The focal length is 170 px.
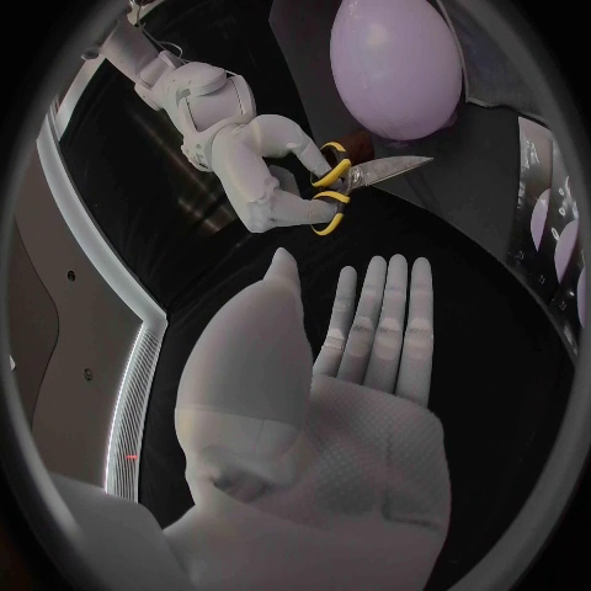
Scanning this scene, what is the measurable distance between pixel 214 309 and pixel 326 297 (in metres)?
0.802

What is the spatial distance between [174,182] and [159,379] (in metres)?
1.188

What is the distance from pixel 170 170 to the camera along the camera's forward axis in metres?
0.850

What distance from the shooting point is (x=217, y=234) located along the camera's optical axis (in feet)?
4.068

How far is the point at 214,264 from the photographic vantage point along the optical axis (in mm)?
1369

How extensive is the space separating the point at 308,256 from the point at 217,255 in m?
0.873

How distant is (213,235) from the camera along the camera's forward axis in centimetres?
123.5

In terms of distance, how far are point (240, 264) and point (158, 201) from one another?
30.58 inches

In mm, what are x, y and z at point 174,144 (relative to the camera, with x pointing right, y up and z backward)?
(-831, 818, -770)

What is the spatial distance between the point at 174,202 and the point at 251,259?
71.3 cm

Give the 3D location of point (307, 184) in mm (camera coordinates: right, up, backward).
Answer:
(74, 675, -1152)

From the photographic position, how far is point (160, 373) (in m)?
1.001

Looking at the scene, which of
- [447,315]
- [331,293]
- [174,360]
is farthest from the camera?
[174,360]

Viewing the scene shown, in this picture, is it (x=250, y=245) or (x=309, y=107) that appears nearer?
(x=309, y=107)

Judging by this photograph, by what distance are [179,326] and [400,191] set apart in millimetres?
1612

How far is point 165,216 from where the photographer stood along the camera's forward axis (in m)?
1.000

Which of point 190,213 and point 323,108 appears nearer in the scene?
point 323,108

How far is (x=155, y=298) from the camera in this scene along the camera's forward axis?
1.308 meters

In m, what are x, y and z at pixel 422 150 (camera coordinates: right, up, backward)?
(0.229, 0.212, -0.210)

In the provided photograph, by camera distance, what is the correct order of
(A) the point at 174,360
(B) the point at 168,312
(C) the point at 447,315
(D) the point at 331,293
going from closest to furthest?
(C) the point at 447,315
(D) the point at 331,293
(A) the point at 174,360
(B) the point at 168,312

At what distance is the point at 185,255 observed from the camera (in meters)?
1.227

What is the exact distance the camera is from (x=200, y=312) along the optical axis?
1.171m
